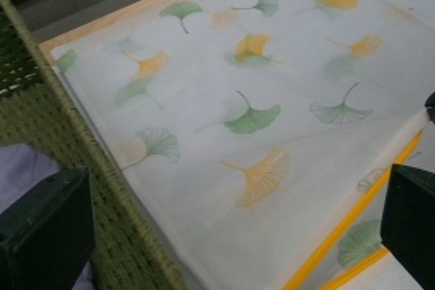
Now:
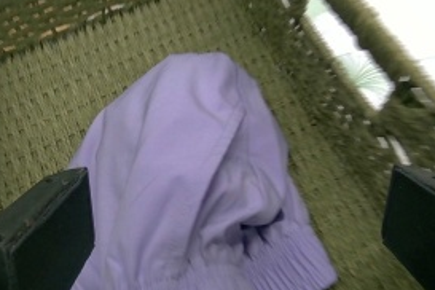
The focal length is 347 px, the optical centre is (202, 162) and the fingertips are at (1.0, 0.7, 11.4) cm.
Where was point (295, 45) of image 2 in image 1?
[83, 133]
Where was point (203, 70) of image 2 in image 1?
[1, 160]
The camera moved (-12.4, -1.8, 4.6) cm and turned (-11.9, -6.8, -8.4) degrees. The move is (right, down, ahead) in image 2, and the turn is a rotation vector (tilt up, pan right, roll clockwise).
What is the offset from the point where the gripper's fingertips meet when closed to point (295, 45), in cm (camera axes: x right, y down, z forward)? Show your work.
Same point in image 1: (83, 133)
Lens distortion: small
Corrected for the turn = (83, 133) rotated by (11.9, 6.8, 8.4) degrees = (134, 46)
Parallax in x = 134 - 295 = -161 px
Pixels from centre = 134 - 202 = -68 px
Depth = (focal length * move right - pixels from centre * move ahead) / parallax = (347 * (-12.4) - (-68) * 4.6) / (-161) = (-4302.8 - (-312.8)) / (-161) = -3990 / (-161) = 24.8 cm
Right of the camera = (x - centre x) * depth / focal length = (295 - 202) * 24.8 / 347 = 6.6 cm
Down from the camera = (y - centre y) * depth / focal length = (45 - 162) * 24.8 / 347 = -8.4 cm
Offset = (right, down, depth) - fingertips = (6.6, -8.4, 24.8) - (1.0, 0.7, 11.4) = (5.6, -9.1, 13.4) cm
If I closed now, would that point be between the fingertips? no
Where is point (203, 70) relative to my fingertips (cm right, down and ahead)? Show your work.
Same point in image 1: (1, 160)
Lens distortion: small
Corrected for the turn = (1, 160) rotated by (11.9, 6.8, 8.4) degrees = (55, 63)
Parallax in x = 55 - 203 = -148 px
Pixels from centre = 55 - 202 = -147 px
Depth = (focal length * move right - pixels from centre * move ahead) / parallax = (347 * (-12.4) - (-147) * 4.6) / (-148) = (-4302.8 - (-676.2)) / (-148) = -3626.6 / (-148) = 24.5 cm
Right of the camera = (x - centre x) * depth / focal length = (203 - 202) * 24.5 / 347 = 0.1 cm
Down from the camera = (y - centre y) * depth / focal length = (70 - 162) * 24.5 / 347 = -6.5 cm
Offset = (right, down, depth) - fingertips = (0.1, -6.5, 24.5) - (1.0, 0.7, 11.4) = (-0.9, -7.2, 13.1) cm
If I closed now, would that point be between the fingertips? no
